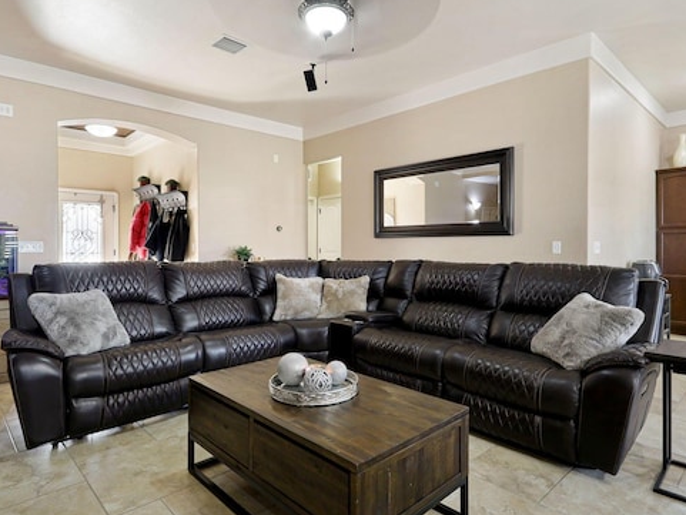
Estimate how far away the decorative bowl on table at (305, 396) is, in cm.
180.5
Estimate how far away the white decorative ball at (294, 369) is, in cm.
188.5
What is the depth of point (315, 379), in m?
1.84
